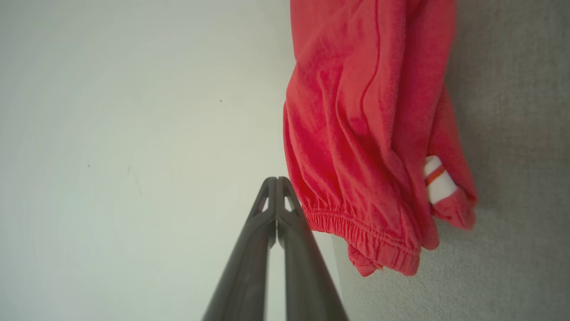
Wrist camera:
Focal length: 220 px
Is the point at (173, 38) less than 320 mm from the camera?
no
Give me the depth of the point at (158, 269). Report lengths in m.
I'd estimate 0.646 m.
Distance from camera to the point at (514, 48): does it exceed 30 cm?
no
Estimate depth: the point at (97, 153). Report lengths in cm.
Looks like 56.6 cm.
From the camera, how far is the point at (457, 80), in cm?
That's 15.8 cm.
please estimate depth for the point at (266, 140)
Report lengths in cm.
About 59.5 cm.
